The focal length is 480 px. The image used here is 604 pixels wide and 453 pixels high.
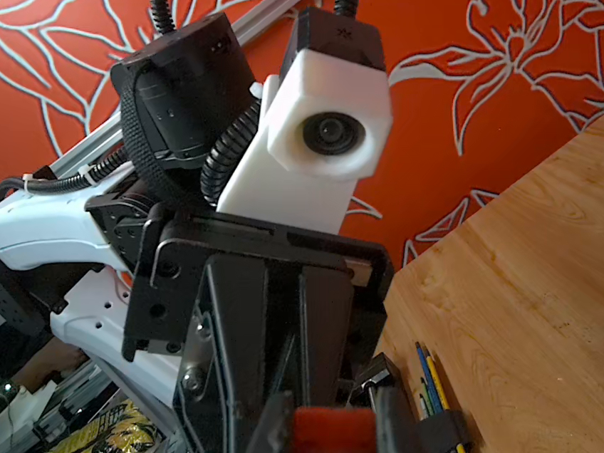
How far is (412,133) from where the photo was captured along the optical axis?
747 mm

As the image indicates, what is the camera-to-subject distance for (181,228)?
0.184 meters

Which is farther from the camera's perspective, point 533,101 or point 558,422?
point 533,101

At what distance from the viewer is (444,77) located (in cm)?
72.0

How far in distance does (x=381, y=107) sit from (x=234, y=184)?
0.238 ft

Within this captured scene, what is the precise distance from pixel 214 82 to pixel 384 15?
0.527m

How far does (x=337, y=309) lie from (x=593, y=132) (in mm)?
690

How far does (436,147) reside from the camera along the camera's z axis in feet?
2.489

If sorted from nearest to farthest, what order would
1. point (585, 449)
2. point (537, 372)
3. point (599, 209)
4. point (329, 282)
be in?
point (329, 282), point (585, 449), point (537, 372), point (599, 209)

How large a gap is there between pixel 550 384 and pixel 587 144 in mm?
384

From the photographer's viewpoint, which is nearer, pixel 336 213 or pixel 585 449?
pixel 336 213

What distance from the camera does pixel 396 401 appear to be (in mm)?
95

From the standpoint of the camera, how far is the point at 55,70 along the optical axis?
2.213 feet

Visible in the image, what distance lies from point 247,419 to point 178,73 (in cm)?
14.6

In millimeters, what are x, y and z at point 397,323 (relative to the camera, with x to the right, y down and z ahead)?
(134, 120, 678)

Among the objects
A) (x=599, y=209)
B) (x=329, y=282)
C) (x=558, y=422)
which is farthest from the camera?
(x=599, y=209)

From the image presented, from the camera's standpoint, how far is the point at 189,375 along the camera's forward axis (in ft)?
0.633

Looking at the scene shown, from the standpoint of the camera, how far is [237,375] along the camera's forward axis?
6.38 inches

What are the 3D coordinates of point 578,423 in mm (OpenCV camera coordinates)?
(239, 155, 423)

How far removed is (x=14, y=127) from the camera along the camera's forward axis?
0.700 metres

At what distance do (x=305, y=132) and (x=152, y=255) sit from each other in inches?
3.19

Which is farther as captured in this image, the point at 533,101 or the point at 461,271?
the point at 533,101

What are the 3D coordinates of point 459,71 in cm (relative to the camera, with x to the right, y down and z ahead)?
(25.0, -23.0, 71.8)
